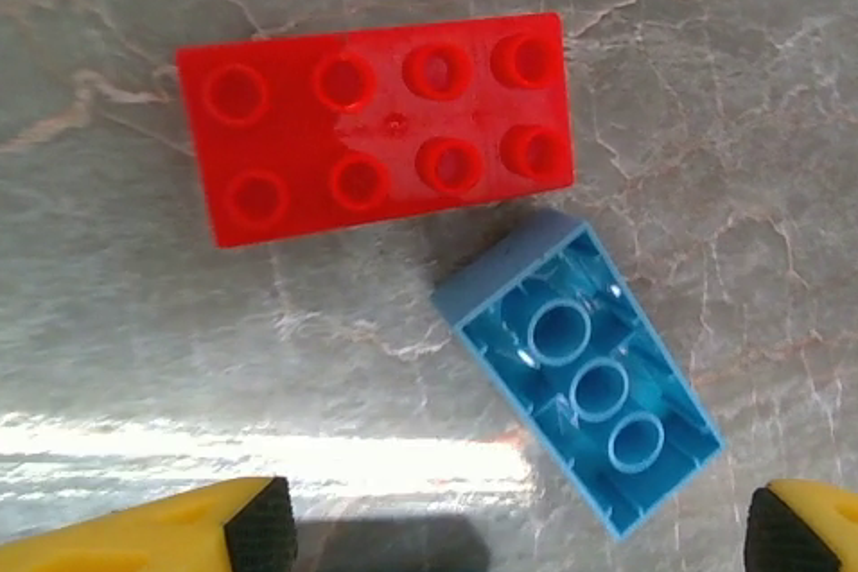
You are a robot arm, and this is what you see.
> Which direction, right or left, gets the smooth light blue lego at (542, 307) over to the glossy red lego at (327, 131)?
Left.
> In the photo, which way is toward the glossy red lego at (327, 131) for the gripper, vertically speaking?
Up.
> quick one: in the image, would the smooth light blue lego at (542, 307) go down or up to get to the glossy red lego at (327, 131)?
Up.
